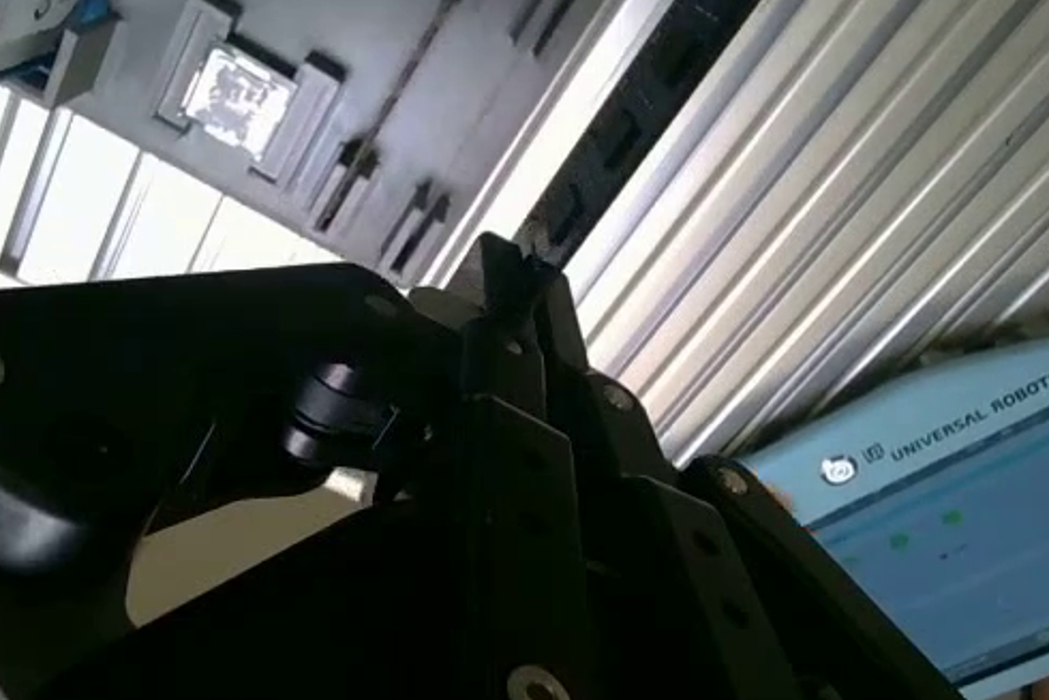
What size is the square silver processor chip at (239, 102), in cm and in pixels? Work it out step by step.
Physical size ≈ 3.5 cm
Endpoints: (196, 78), (277, 123)
Apparent size = √((277 - 196)² + (123 - 78)²) = 93 px
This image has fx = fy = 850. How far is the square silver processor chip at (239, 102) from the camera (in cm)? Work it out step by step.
Distance = focal length × physical size / apparent size = 850 × 3.5 / 93 = 32.0 cm
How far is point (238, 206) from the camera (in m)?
0.38
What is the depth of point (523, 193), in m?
0.38
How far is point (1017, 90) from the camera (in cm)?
34.9
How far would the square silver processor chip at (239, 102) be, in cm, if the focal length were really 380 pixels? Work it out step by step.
Distance = focal length × physical size / apparent size = 380 × 3.5 / 93 = 14.3 cm
